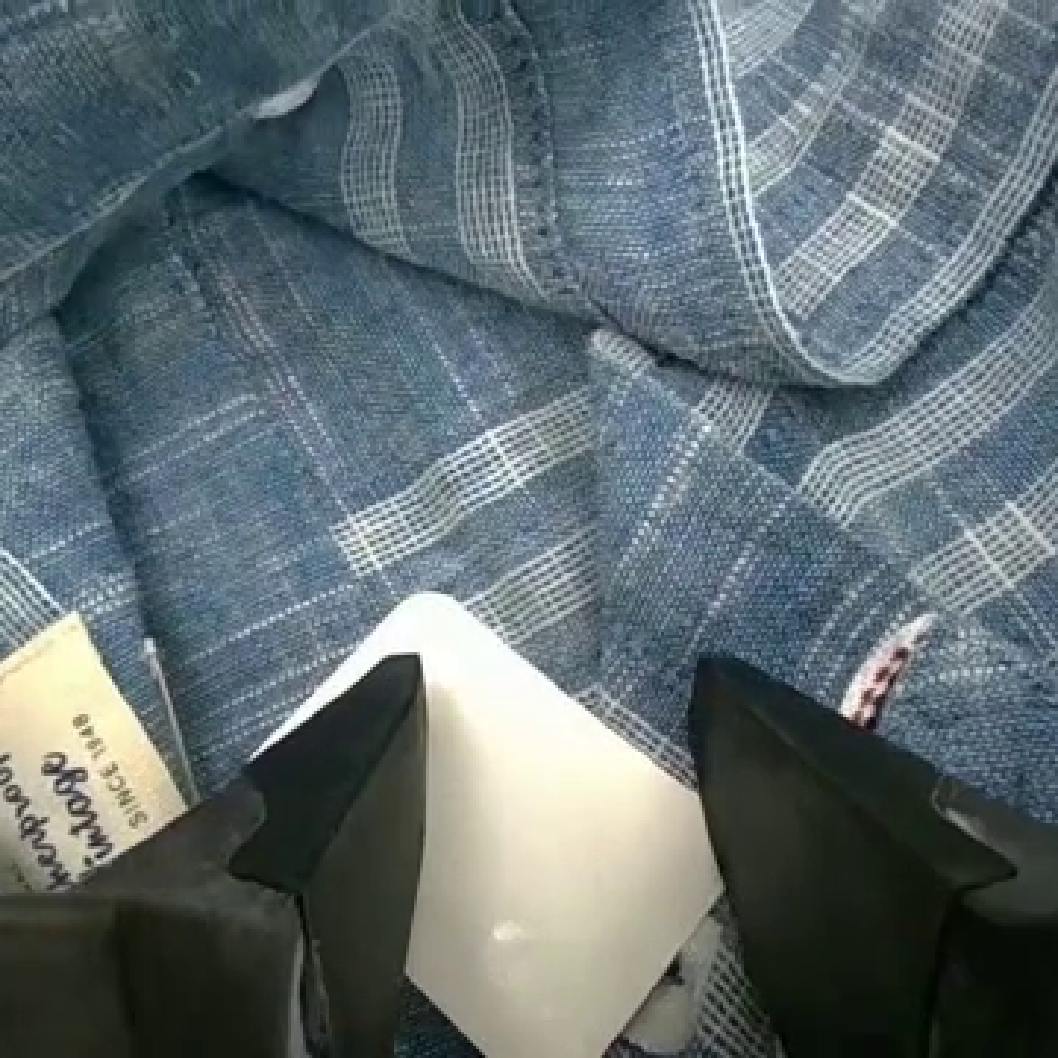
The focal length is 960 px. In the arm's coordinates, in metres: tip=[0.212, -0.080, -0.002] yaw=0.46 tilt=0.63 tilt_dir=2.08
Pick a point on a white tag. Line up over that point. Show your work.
White tag: pixel (509, 809)
Going straight down, the gripper lands at: (560, 704)
Gap right in the picture ≈ -0.006 m
Gap up in the picture ≈ -0.012 m
Picture right, in the arm's axes = (cos(yaw), sin(yaw)) = (cos(0.46), sin(0.46)) = (0.896, 0.444)
Picture up, in the arm's axes = (-sin(yaw), cos(yaw)) = (-0.444, 0.896)
Move = gap right × picture right + gap up × picture up = -0.006 × (0.896, 0.444) + (-0.012) × (-0.444, 0.896) = (0.000, -0.013) m
Target = tip + move = (0.212, -0.080) + (0.000, -0.013) = (0.212, -0.093) m
Length of the move = √(0.000² + (-0.013)²) = 0.013 m
Lined up before moving (within 0.02 m)? 0.013 < 0.02, so yes
